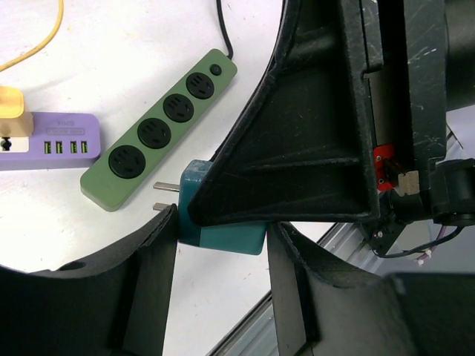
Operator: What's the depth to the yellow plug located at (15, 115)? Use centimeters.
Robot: 23.3cm
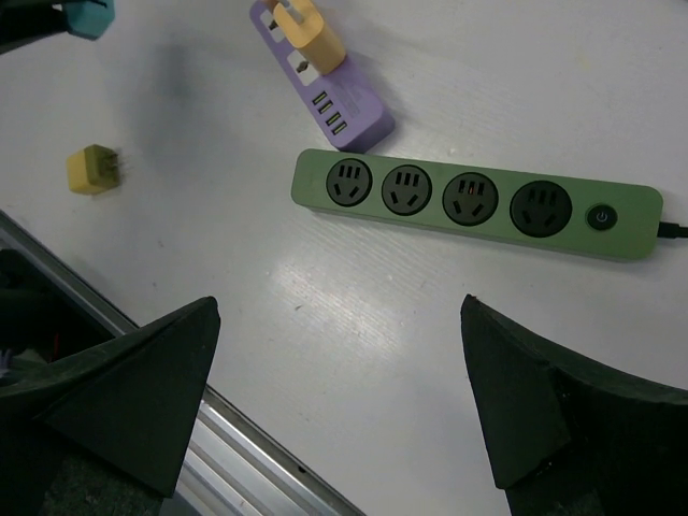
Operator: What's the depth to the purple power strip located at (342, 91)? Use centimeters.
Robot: 32.3cm
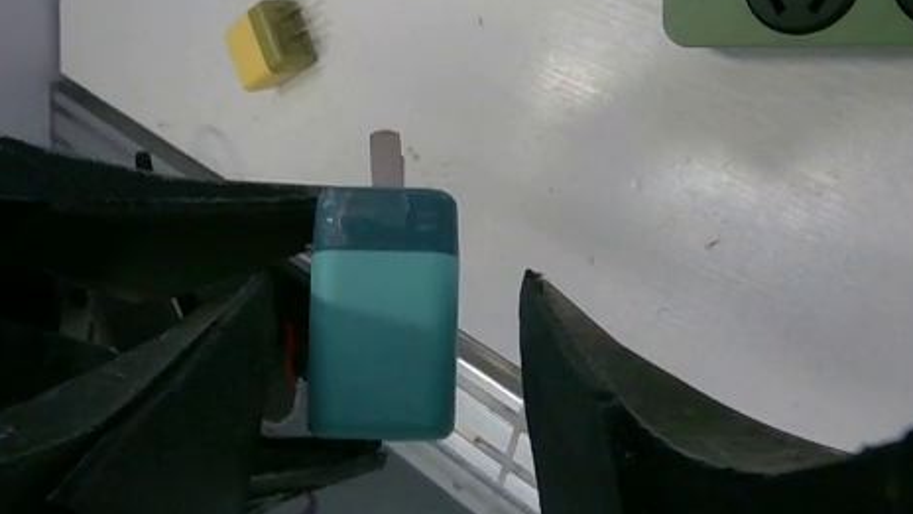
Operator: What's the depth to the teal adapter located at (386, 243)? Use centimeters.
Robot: 13.8cm
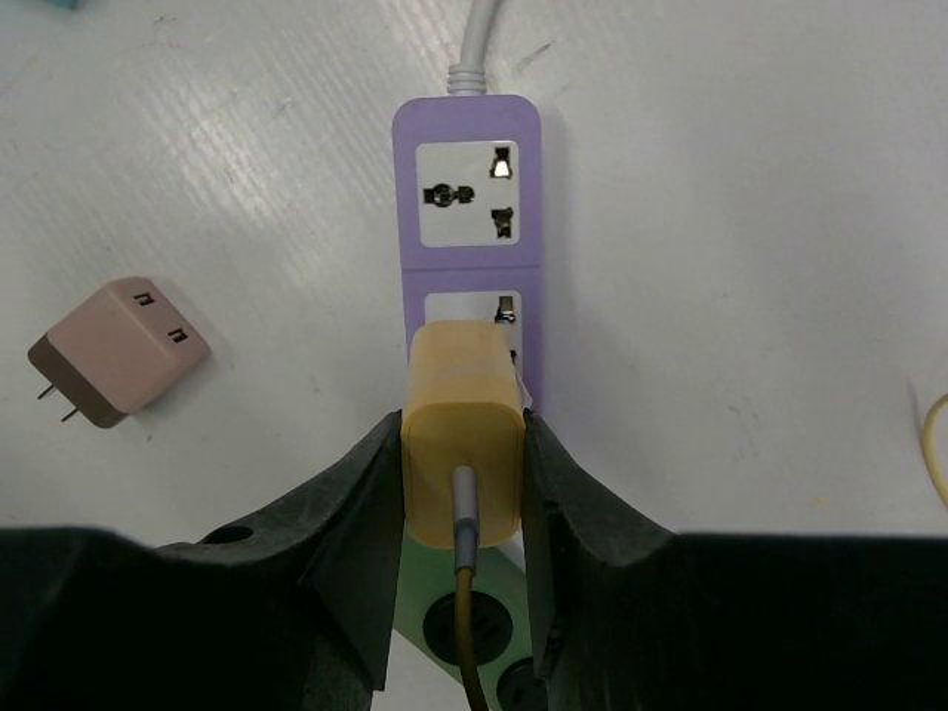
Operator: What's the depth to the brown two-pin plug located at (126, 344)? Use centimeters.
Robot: 20.8cm
